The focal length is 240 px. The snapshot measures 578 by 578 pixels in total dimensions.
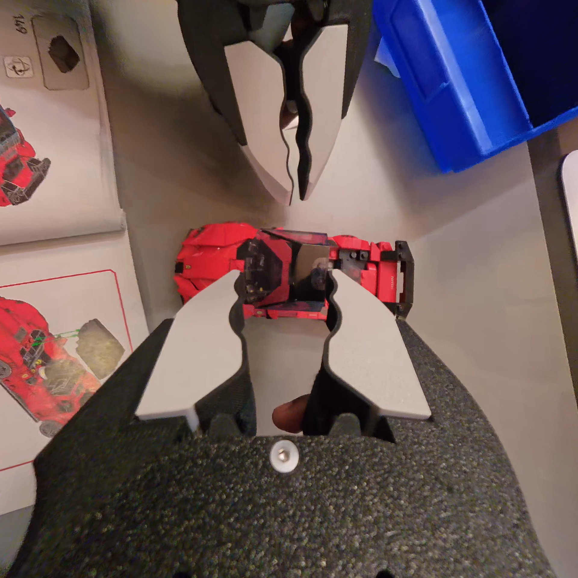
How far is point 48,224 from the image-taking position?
0.156m

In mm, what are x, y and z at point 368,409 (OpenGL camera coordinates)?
(21, -32, -64)

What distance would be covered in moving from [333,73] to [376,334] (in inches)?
5.56

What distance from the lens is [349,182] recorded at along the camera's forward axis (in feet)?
0.738

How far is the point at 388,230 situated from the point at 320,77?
0.460ft

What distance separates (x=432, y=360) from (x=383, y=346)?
0.015 metres

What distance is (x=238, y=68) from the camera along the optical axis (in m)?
0.114

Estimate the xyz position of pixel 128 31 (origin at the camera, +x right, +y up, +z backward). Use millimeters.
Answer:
(-125, 202, -190)

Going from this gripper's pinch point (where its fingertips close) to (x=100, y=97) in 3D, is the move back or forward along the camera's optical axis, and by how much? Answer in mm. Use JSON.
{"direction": "forward", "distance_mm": 36}

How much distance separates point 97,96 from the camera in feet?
0.590

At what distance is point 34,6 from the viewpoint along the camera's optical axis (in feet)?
0.573

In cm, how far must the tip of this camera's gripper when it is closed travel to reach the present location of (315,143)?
8.5

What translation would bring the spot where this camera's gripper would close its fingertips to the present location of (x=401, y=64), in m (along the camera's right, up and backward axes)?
(0.102, 0.190, -0.070)

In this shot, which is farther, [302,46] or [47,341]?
[47,341]

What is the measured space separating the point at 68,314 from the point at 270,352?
150 mm

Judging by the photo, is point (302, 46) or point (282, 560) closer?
point (282, 560)

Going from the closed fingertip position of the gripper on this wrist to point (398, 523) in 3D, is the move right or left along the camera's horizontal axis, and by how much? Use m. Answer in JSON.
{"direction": "right", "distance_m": 0.021}

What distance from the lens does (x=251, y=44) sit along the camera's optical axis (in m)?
0.111

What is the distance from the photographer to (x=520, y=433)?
25.5cm

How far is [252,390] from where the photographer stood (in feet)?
0.648

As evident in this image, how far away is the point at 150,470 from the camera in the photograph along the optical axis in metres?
0.048

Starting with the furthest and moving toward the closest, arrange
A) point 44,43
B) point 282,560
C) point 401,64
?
1. point 401,64
2. point 44,43
3. point 282,560

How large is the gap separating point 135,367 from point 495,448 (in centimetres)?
9.6

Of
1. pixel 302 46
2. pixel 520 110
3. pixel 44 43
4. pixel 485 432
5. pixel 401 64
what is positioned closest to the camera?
pixel 485 432

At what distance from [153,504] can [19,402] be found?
0.207 metres

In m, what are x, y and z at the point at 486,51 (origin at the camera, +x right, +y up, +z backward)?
(0.207, 0.248, -0.254)

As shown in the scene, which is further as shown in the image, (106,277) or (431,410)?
(106,277)
